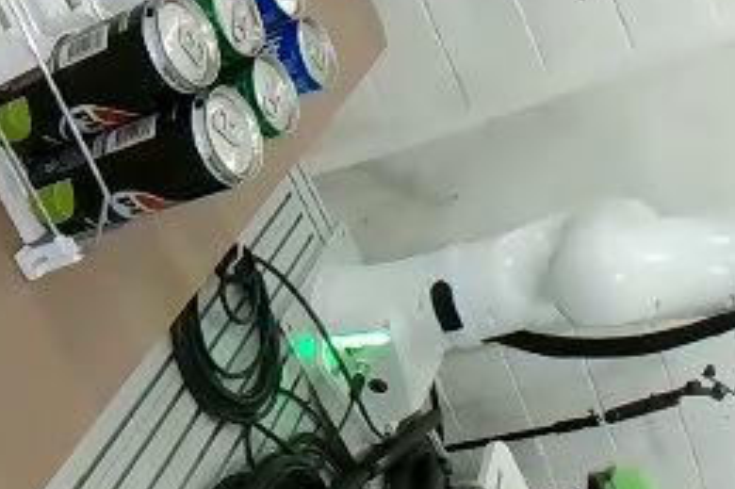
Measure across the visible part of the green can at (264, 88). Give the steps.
Actual size: about 5.0 cm
Endpoints: (244, 63), (293, 125)
Apparent size = sqrt((293 - 244)^2 + (125 - 63)^2) = 79 px
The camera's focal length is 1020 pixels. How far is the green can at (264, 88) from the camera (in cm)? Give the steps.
Depth = focal length * actual size / apparent size = 1020 * 5.0 / 79 = 64.6 cm
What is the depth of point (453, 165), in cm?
228.9
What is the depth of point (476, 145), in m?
2.25
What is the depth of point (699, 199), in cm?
210.8
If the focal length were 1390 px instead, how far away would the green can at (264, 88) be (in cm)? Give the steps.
Depth = focal length * actual size / apparent size = 1390 * 5.0 / 79 = 88.0 cm
